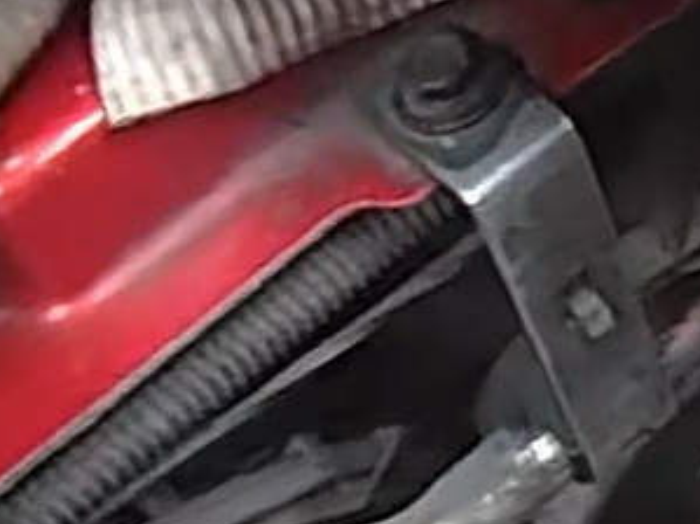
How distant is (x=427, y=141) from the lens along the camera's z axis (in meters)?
0.236

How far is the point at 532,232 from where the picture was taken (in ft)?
0.781

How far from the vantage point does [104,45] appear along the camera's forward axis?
0.233 m

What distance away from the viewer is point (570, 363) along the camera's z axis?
0.263 meters

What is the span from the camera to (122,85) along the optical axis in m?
0.231

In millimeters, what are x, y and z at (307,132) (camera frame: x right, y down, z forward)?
(-6, -20, 249)

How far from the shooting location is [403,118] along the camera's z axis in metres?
0.243

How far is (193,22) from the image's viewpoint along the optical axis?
9.12 inches

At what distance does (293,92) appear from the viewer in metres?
0.244

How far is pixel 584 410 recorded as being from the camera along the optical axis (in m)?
0.276

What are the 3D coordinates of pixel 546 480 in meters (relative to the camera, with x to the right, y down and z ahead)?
(0.035, 0.039, 0.290)

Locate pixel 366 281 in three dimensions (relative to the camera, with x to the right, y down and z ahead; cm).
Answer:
(0.3, 0.3, 26.6)
